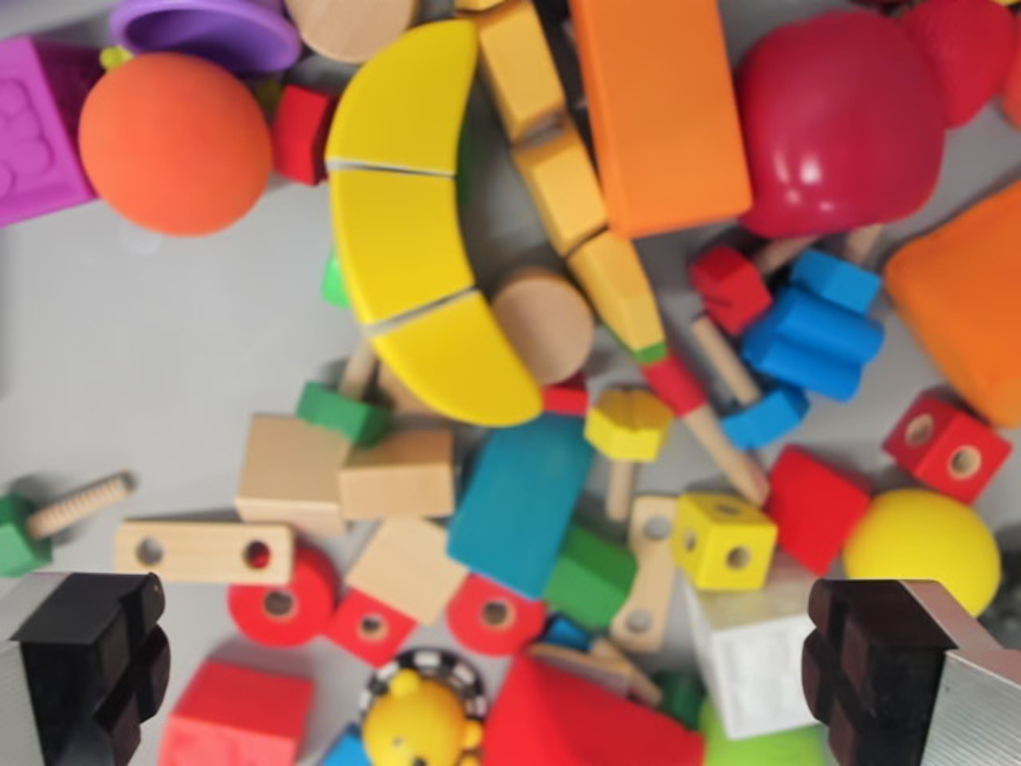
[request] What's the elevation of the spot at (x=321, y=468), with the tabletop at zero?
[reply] 0.6 inches
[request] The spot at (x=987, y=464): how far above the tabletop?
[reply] 1.1 inches
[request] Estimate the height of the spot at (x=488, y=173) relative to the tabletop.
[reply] 0.0 inches
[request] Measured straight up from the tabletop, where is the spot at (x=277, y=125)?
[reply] 1.4 inches
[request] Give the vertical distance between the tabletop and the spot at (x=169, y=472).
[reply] 0.0 inches
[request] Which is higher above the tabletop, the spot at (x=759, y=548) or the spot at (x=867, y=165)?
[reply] The spot at (x=867, y=165)
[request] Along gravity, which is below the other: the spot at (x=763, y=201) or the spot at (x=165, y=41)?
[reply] The spot at (x=165, y=41)
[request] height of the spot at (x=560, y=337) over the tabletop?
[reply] 1.8 inches
